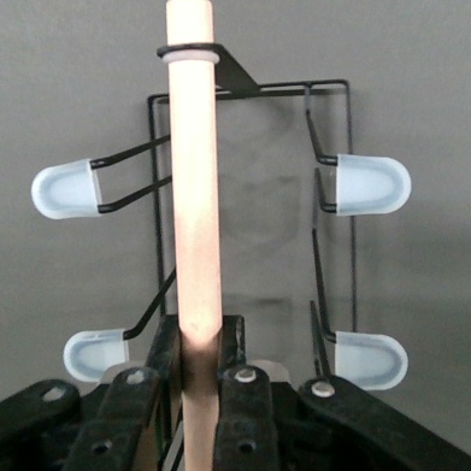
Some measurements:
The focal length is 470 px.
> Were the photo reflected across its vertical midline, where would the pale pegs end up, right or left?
Left
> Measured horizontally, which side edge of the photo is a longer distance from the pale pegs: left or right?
Left
